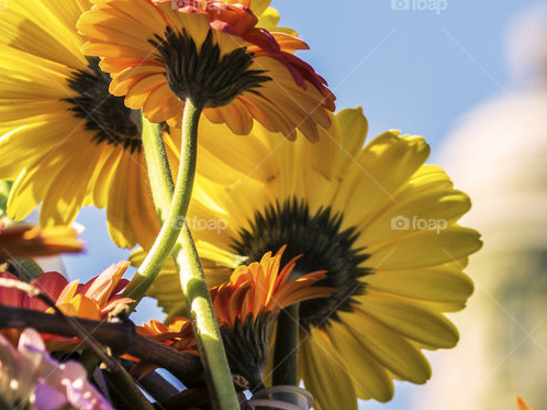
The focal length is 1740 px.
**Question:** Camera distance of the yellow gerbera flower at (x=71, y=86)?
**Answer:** 62.9 cm.

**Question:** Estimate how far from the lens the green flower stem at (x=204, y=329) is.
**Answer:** Its depth is about 48.7 cm.

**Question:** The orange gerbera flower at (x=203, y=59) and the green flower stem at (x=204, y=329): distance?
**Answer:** Looks like 10.3 cm.

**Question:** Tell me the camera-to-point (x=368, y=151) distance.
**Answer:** Looks like 62.3 cm.

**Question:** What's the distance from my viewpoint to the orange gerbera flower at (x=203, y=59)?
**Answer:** 54.9 cm from the camera.

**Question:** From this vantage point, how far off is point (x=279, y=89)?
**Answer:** Approximately 55.7 cm.

